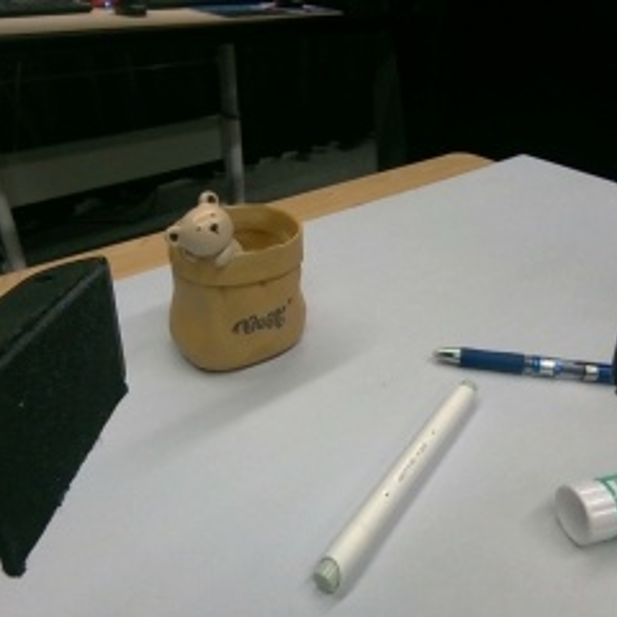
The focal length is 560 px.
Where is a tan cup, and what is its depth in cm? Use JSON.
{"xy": [235, 302], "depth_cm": 31.1}
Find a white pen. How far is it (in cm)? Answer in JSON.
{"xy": [345, 556], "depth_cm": 23.0}
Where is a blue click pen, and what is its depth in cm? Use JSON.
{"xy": [471, 358], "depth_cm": 34.1}
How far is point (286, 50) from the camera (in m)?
2.31
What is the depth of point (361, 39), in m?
2.48
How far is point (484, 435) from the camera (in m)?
0.30
